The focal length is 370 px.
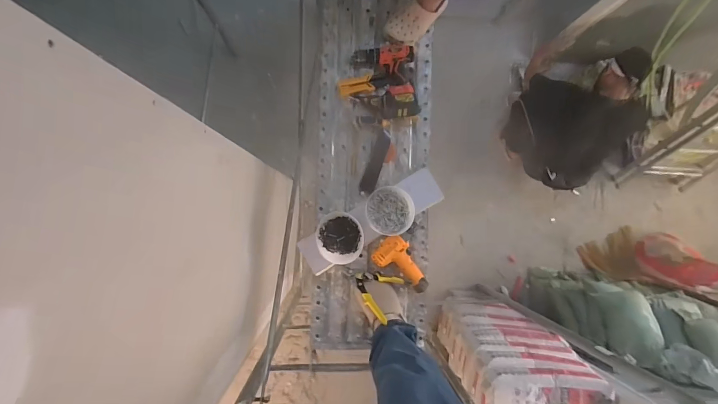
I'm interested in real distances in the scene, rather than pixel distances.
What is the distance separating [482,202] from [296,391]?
1772 millimetres

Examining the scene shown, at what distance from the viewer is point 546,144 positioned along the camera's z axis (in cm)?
218.9

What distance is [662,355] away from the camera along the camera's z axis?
1776mm

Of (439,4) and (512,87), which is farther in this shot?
(512,87)

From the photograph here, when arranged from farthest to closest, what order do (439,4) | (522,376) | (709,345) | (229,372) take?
(709,345) → (522,376) → (439,4) → (229,372)

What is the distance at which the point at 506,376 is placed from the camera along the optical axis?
1.62 meters

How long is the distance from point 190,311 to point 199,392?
0.745ft

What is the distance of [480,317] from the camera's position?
82.81 inches

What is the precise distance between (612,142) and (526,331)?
1.14 m

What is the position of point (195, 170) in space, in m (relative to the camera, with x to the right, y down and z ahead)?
(-0.301, -0.058, 0.681)

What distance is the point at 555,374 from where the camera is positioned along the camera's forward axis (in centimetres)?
162.7

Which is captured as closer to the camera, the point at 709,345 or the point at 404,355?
the point at 404,355

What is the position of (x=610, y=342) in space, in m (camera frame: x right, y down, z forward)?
(1.305, 0.730, 1.923)

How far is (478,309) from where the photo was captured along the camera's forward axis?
215.9cm

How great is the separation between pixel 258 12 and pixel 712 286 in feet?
10.12

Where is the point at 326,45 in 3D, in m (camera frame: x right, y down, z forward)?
(-0.107, -0.518, 1.228)

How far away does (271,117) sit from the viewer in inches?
95.08

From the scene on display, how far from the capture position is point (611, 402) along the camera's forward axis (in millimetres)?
1545

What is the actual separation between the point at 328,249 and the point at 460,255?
5.246 feet

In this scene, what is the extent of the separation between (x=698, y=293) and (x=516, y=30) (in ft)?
6.25

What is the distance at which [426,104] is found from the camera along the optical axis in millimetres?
1253

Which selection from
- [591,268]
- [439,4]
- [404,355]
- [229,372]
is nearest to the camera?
[404,355]

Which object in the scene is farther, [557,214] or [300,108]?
[557,214]
